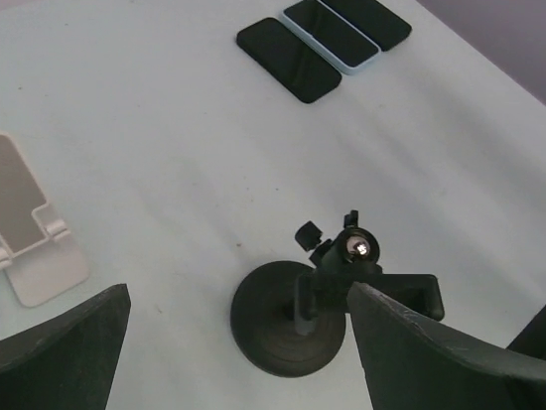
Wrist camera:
left or right of the jaws: the angular white stand seen at (6, 210) -> Hmm, left.
After a 60 millimetres push forward along its pointing axis, is the end effector still shy of the angular white stand seen at (6, 210)? Yes or no? -> yes
Can you tell me the distance from the gripper's fingers to the bare round-based black stand seen at (305, 315), in millimetres? -> Looks like 66 millimetres.
How far past the fingertips, in the pointing direction, is the black mount seen at (284, 330), in millimetres? -> 83 millimetres or so.
Do I correct left or right to get aligned with the black mount seen at (284, 330)? -> Right for the black mount seen at (284, 330).
